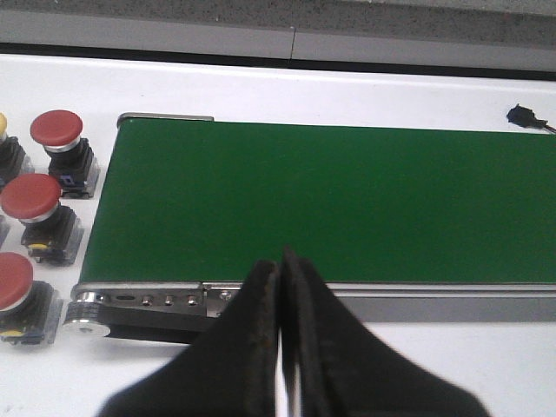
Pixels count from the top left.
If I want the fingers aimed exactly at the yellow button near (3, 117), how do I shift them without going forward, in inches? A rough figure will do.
left 9 inches, up 0 inches
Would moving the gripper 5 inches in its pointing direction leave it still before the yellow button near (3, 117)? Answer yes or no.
yes
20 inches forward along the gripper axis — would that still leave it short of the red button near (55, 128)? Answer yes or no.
no
